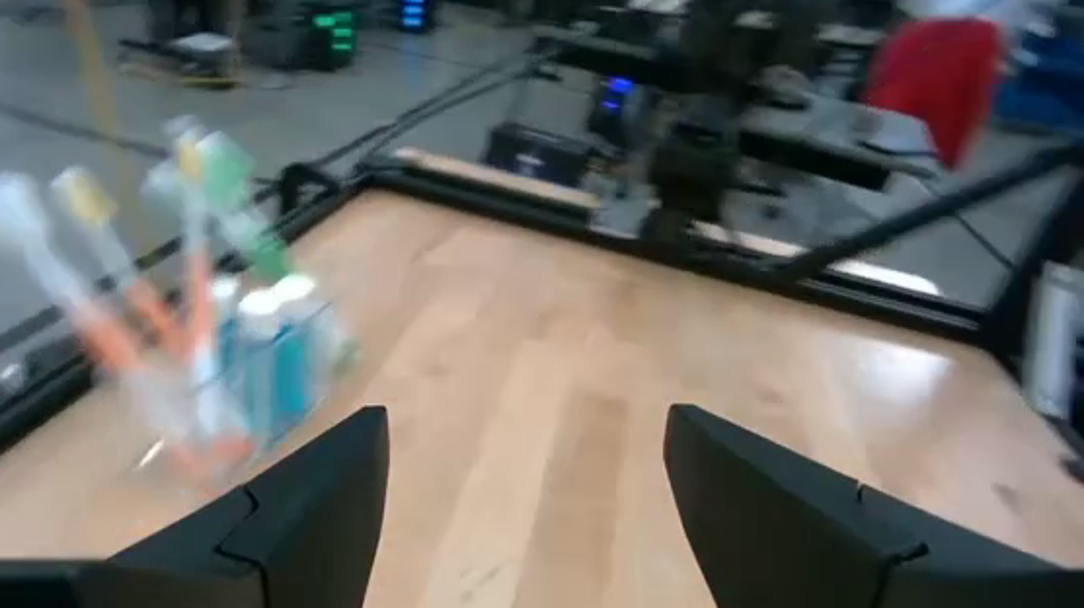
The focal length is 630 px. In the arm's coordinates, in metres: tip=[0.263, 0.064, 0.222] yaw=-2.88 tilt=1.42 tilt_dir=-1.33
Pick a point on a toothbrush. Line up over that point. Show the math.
Toothbrush: at (90, 205)
Where the gripper would land: below the image
Offset right in the image ≈ -0.198 m
Offset up in the image ≈ 0.220 m
Image right, in the arm's axes = (cos(yaw), sin(yaw)) = (cos(-2.88), sin(-2.88)) = (-0.966, -0.259)
Image up, in the arm's axes = (-sin(yaw), cos(yaw)) = (0.259, -0.966)
Move = offset right × image right + offset up × image up = -0.198 × (-0.966, -0.259) + 0.220 × (0.259, -0.966) = (0.248, -0.161) m
New position = tip + move = (0.263, 0.064) + (0.248, -0.161) = (0.511, -0.097) m
Length of the move = √(0.248² + (-0.161)²) = 0.296 m
Lined up to begin with (within 0.02 m)? 0.296 ≥ 0.02, so no
